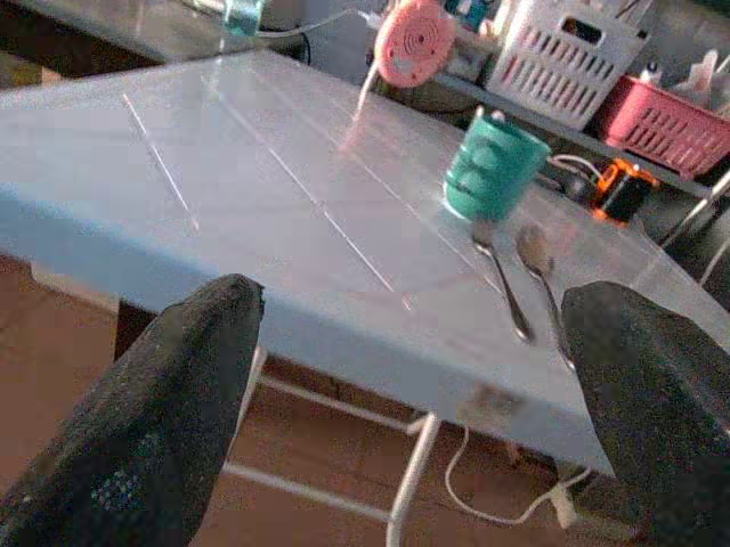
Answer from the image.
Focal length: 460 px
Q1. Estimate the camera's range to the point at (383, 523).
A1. The distance from the camera to the point at (383, 523) is 937 millimetres.

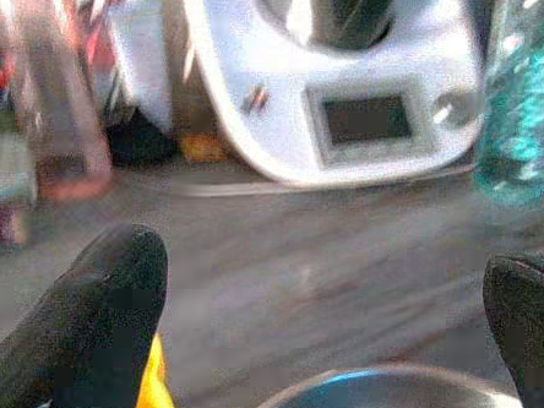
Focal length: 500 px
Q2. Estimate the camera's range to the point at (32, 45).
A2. The distance from the camera to the point at (32, 45) is 447 millimetres.

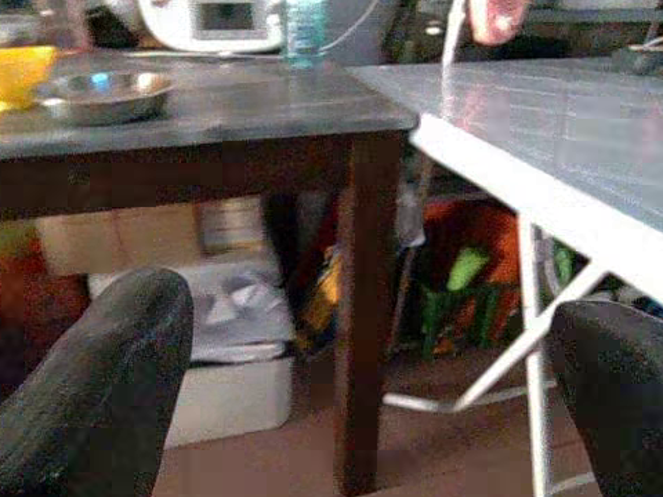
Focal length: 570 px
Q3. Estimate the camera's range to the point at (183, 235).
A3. The distance from the camera to the point at (183, 235) is 1161 millimetres.

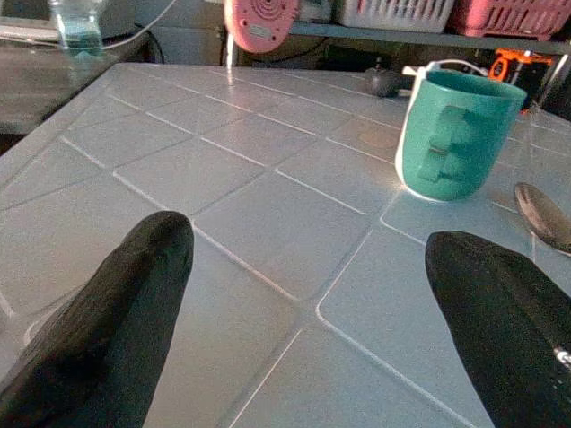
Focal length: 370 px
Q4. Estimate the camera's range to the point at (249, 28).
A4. The distance from the camera to the point at (249, 28) is 615 millimetres.

